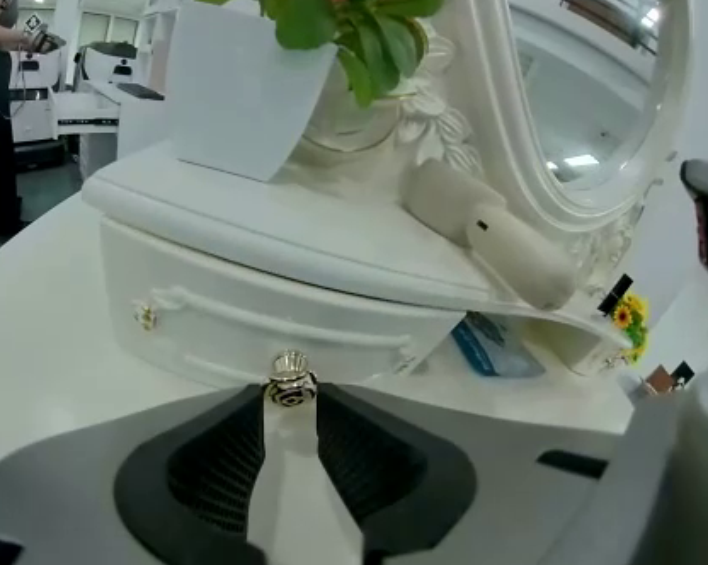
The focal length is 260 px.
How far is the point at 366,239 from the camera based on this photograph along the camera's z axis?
115 millimetres

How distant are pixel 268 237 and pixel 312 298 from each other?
2.7cm

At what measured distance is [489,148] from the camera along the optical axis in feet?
0.694

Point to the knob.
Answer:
(291, 382)

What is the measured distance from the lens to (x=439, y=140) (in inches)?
8.01

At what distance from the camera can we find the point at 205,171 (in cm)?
9.5

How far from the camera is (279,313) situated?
9.3cm

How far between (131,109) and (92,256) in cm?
109.4

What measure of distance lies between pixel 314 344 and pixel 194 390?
0.239 feet

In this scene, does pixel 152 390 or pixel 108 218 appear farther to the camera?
pixel 152 390

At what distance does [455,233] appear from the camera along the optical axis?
0.555 feet

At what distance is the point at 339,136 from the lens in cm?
17.6

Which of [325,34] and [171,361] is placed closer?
[325,34]

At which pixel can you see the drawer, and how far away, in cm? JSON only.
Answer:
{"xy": [215, 317], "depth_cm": 8.9}

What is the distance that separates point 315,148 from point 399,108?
0.071 metres

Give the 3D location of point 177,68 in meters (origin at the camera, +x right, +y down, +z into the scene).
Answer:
(-0.065, -0.086, 0.066)

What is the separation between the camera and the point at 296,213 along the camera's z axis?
10.3 centimetres

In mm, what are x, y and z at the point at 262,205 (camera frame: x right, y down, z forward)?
(-36, -31, 95)

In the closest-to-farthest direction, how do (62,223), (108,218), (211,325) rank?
(108,218) → (211,325) → (62,223)
